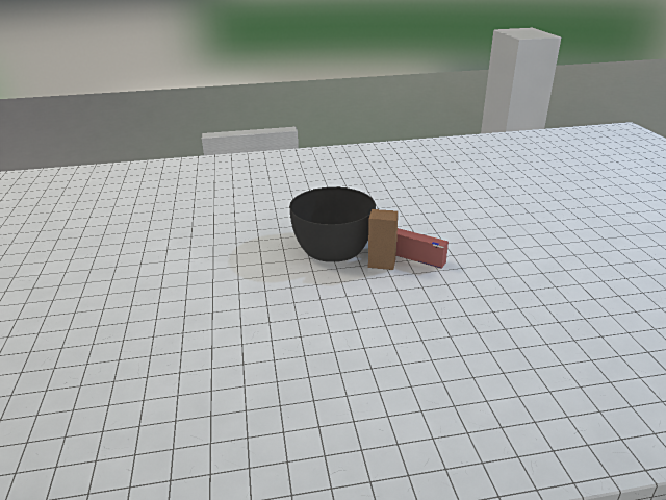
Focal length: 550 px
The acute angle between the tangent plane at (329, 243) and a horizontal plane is 80°.
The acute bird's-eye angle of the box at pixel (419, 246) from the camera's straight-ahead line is 59°.
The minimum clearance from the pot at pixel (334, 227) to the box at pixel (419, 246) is 8mm.
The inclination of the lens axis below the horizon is 31°.
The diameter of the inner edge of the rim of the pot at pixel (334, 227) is 147mm.
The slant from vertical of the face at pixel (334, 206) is 11°.
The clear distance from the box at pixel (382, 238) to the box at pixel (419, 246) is 11mm.
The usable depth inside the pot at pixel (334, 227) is 83mm.
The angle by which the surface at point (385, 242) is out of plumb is 0°.
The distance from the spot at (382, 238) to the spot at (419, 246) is 75mm.
